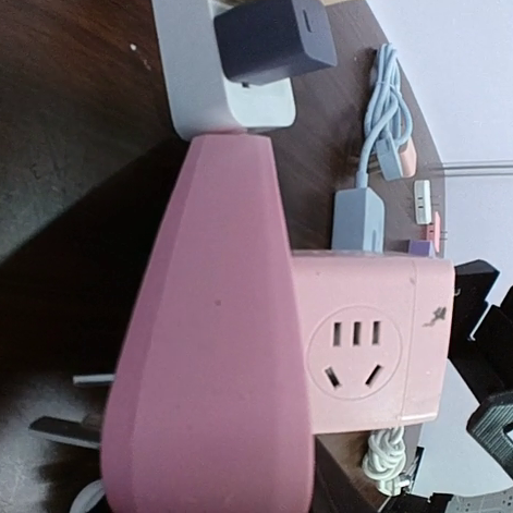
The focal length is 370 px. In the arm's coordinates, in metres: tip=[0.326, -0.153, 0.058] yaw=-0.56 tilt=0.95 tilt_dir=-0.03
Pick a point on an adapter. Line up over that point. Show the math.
Adapter: pixel (375, 312)
Where the gripper would land: (123, 401)
Offset right in the image ~ 0.033 m
Offset up in the image ~ 0.038 m
Image right, in the arm's axes = (cos(yaw), sin(yaw)) = (cos(-0.56), sin(-0.56)) = (0.847, -0.531)
Image up, in the arm's axes = (-sin(yaw), cos(yaw)) = (0.531, 0.847)
Move = offset right * image right + offset up * image up = 0.033 * (0.847, -0.531) + 0.038 * (0.531, 0.847) = (0.048, 0.015) m
Target = tip + move = (0.326, -0.153) + (0.048, 0.015) = (0.374, -0.138) m
Length of the move = sqrt(0.048**2 + 0.015**2) = 0.050 m
Lined up before the move (within 0.02 m)? 0.050 >= 0.02, so no
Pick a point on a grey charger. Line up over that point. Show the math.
Grey charger: pixel (272, 38)
Where the gripper would land: (123, 401)
Offset right in the image ~ 0.020 m
Offset up in the image ~ 0.130 m
Image right, in the arm's axes = (cos(yaw), sin(yaw)) = (cos(-0.56), sin(-0.56)) = (0.847, -0.531)
Image up, in the arm's axes = (-sin(yaw), cos(yaw)) = (0.531, 0.847)
Move = offset right * image right + offset up * image up = 0.020 * (0.847, -0.531) + 0.130 * (0.531, 0.847) = (0.086, 0.099) m
Target = tip + move = (0.326, -0.153) + (0.086, 0.099) = (0.412, -0.054) m
Length of the move = sqrt(0.086**2 + 0.099**2) = 0.131 m
Lined up before the move (within 0.02 m)? 0.131 >= 0.02, so no
